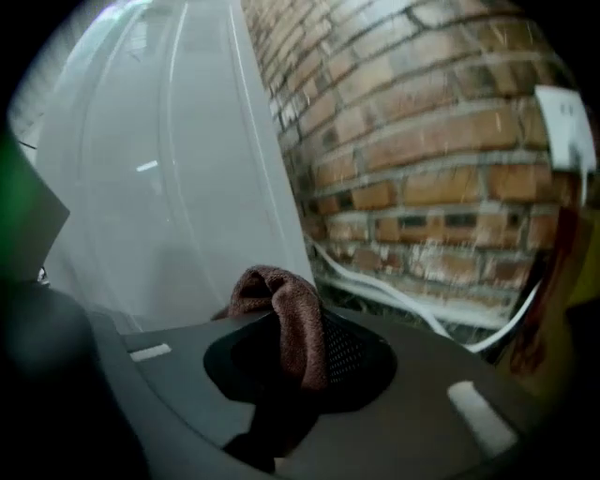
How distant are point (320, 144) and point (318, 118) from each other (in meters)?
0.057

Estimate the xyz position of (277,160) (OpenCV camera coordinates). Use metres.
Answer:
(-0.027, -0.086, 0.147)

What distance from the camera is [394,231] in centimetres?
21.5

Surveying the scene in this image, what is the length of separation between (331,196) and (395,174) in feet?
0.453

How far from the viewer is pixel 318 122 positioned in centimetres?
24.7

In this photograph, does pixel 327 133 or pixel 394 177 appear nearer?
pixel 394 177

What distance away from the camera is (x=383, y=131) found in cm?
16.9

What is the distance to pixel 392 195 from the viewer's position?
0.653 feet

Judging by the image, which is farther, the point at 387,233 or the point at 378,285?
the point at 378,285

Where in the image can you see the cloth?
[277, 289]

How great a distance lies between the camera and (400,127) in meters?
0.148

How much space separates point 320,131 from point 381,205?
19.6 centimetres

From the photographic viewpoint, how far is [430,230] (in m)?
0.167

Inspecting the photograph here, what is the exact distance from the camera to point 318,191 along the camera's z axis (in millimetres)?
322

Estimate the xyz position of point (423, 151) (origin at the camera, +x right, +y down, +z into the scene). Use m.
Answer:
(0.165, -0.116, 0.139)

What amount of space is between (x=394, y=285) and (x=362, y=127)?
293 mm

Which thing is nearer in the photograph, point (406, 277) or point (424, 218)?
point (424, 218)

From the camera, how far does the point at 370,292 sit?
10.94 inches
